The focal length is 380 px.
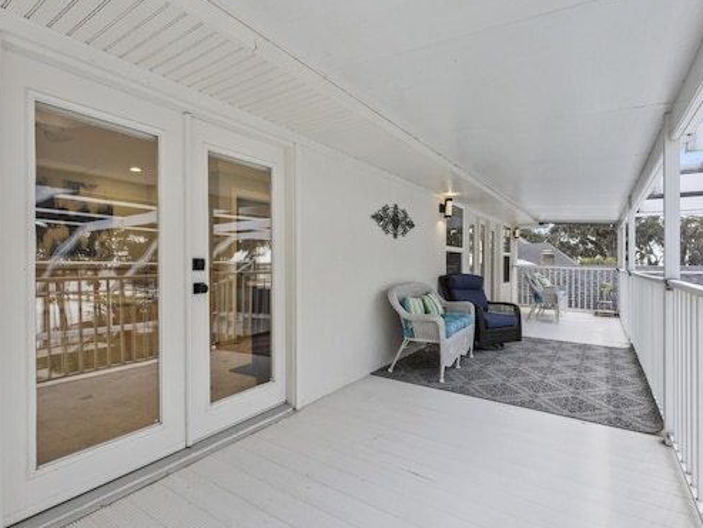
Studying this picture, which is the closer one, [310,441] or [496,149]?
[310,441]

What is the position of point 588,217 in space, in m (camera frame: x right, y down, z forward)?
(5.64, -1.10, 8.81)

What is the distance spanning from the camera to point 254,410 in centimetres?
282

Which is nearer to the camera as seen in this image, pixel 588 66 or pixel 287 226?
pixel 588 66

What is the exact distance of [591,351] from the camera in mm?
4784

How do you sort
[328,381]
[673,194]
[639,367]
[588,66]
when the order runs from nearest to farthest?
[588,66], [673,194], [328,381], [639,367]

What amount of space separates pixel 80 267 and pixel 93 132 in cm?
70

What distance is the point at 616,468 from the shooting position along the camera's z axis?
6.84ft

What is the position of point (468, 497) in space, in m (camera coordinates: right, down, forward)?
(0.58, 1.16, 1.86)

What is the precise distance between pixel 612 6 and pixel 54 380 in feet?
9.86

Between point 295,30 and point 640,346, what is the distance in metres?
4.60

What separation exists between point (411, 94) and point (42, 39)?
72.6 inches

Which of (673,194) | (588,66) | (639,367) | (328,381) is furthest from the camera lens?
(639,367)

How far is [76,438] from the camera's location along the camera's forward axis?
1985 millimetres

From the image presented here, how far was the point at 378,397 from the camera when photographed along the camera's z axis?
3.29 m

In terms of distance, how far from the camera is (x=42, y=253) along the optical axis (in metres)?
1.85

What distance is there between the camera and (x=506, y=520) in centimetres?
169

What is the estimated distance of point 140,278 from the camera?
2.22 meters

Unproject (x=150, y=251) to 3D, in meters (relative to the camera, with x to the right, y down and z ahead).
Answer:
(-1.14, -0.07, 2.24)

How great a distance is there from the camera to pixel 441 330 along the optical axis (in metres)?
3.74

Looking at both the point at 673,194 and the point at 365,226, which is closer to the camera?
the point at 673,194

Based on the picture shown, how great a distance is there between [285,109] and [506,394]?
114 inches

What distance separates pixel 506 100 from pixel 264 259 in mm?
2031
